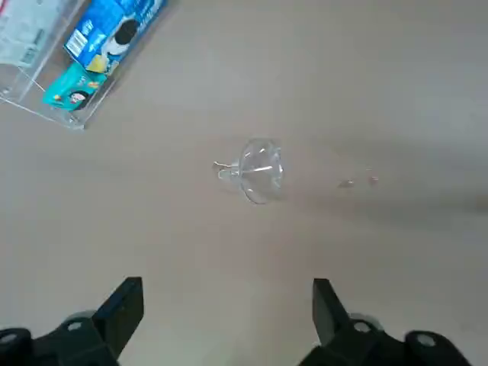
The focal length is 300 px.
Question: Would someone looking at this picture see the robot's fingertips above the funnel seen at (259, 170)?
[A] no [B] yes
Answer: A

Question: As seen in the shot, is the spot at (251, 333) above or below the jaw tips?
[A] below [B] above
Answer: A

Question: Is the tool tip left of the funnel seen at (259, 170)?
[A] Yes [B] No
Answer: A

